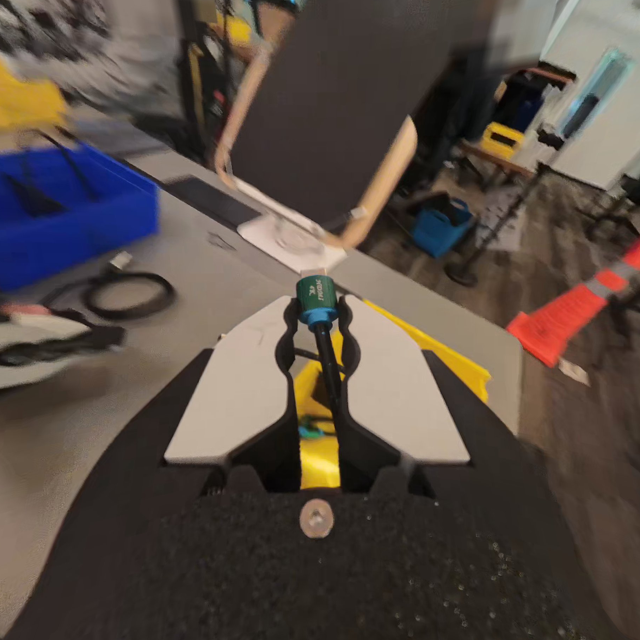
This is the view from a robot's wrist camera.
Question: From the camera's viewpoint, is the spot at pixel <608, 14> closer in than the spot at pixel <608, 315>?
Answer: no

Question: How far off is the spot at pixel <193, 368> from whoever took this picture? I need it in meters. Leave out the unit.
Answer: 0.09

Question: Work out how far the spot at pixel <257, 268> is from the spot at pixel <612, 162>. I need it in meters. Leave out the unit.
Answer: 6.99

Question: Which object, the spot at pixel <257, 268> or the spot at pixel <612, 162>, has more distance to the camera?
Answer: spot at pixel <612, 162>

